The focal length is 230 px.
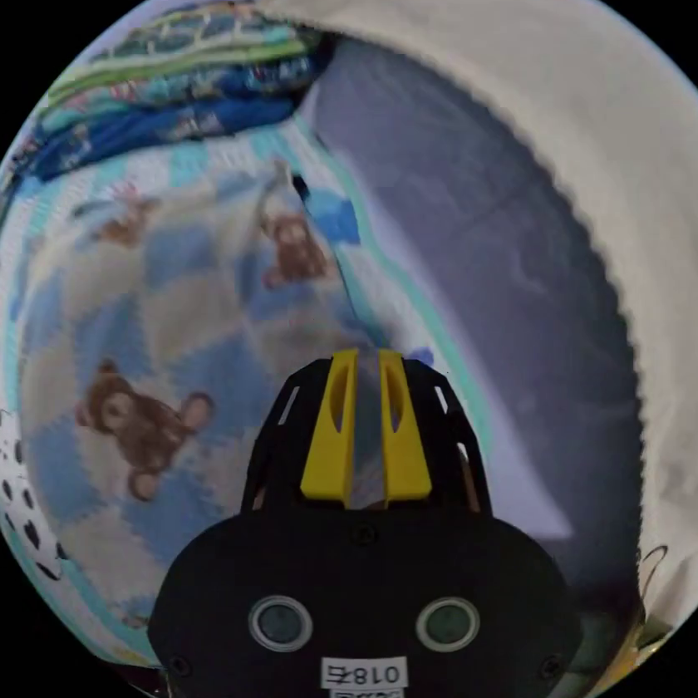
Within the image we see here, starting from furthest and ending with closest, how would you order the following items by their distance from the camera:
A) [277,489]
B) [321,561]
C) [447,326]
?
[447,326]
[277,489]
[321,561]

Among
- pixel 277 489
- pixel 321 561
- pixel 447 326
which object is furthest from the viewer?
pixel 447 326

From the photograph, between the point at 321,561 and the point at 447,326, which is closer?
the point at 321,561

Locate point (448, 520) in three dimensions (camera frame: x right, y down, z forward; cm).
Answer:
(2.3, 4.1, 4.3)

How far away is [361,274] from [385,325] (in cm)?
6.8

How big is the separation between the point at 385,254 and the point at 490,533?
11.94 inches

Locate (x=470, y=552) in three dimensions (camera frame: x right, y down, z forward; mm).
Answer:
(26, 46, 36)

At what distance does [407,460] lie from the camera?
0.215ft

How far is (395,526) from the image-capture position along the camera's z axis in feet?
0.145

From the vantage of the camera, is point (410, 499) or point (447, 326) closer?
point (410, 499)

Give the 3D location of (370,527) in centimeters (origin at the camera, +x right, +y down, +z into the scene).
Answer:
(0.4, 4.1, 4.5)

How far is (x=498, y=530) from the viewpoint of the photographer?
3.9 cm

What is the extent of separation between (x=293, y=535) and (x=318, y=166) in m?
0.414

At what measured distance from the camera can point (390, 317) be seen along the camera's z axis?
25.9cm

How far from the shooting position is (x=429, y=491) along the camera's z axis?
0.056m

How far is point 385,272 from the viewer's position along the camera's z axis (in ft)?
0.921

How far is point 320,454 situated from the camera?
6.9 centimetres

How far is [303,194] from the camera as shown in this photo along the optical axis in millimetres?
265

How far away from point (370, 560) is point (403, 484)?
0.083 ft

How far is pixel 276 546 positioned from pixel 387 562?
2.5 cm

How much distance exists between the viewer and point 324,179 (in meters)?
0.292

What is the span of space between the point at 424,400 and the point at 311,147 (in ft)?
1.404
